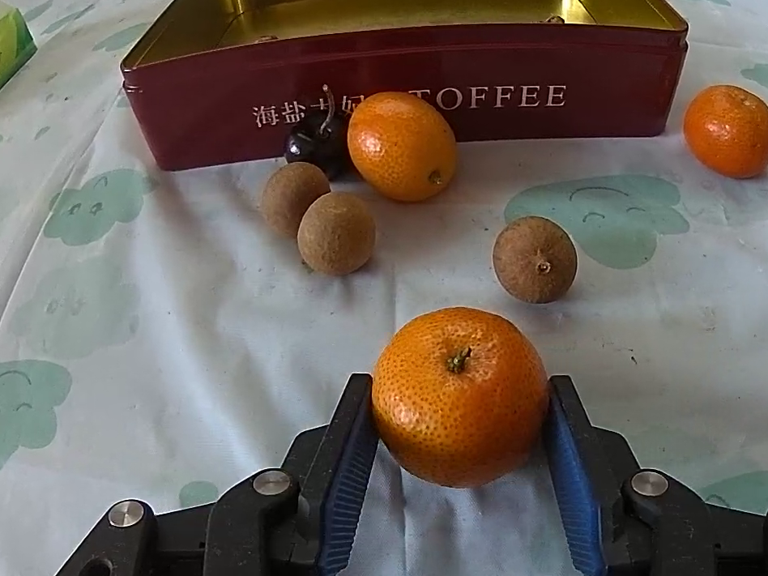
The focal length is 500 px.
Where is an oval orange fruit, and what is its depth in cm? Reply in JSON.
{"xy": [462, 388], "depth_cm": 9.7}
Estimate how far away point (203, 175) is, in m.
0.188
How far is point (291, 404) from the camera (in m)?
0.126
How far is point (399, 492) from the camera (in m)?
0.112
